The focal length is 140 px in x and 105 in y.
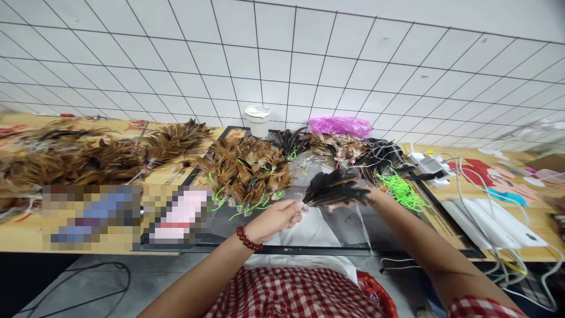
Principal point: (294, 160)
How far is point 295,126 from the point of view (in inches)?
25.50

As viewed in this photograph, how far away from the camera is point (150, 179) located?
0.435 meters

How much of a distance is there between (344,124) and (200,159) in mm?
575

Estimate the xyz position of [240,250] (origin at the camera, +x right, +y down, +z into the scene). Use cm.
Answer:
(-8.3, 18.4, 21.5)

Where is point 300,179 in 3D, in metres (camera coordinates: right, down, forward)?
(0.021, 0.086, 0.467)

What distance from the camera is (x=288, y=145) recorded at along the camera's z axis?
0.536 metres

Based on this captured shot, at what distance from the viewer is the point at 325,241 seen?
44.9 cm

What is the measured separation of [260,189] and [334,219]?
97.8 centimetres

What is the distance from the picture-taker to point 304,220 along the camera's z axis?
1.577 feet

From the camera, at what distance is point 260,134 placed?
60.0 centimetres

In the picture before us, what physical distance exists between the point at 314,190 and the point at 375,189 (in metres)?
0.141

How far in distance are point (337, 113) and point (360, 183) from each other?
1.266ft

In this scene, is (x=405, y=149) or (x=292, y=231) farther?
(x=405, y=149)

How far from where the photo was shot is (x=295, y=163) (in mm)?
526

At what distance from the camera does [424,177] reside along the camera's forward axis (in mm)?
513

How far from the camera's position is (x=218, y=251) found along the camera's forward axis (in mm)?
212

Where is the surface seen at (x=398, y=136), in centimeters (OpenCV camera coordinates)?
(54.0, -16.3, 72.0)

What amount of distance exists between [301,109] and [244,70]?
257 mm

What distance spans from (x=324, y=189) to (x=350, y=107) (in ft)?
1.612
